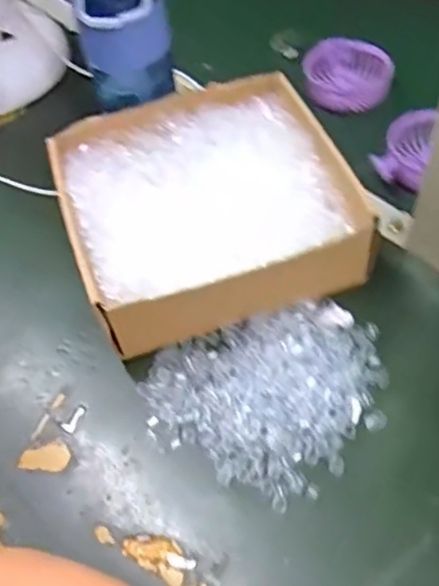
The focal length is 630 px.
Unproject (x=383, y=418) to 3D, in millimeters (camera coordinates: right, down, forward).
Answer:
(111, 85, 425)

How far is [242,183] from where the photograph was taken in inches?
19.93

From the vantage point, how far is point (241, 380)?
1.448 feet

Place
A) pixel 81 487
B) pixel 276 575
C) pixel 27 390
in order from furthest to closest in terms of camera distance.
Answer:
pixel 27 390, pixel 81 487, pixel 276 575

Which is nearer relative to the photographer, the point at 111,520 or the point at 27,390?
the point at 111,520

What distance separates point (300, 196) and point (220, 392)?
0.16 meters

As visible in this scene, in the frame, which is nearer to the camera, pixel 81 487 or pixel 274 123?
pixel 81 487

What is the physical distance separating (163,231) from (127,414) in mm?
142

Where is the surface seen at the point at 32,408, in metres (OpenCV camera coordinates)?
(-0.135, 0.083, 0.455)

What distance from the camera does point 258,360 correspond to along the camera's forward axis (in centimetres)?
44.6

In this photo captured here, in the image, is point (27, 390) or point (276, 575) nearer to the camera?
point (276, 575)

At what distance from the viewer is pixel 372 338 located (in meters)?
0.47

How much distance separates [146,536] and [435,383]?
0.730ft

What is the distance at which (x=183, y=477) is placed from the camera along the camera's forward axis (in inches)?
16.30

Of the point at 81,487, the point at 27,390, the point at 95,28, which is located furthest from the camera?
the point at 95,28

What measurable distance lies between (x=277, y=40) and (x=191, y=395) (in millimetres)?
504

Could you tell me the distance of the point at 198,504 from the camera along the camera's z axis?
404mm

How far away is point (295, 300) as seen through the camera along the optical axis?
1.575 ft

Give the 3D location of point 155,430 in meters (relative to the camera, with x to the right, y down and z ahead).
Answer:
(-0.044, 0.095, 0.435)

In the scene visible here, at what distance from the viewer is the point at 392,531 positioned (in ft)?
1.26

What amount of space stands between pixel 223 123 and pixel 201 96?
40 millimetres

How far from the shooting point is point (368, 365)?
1.474 ft

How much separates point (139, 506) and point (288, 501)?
9.7 cm
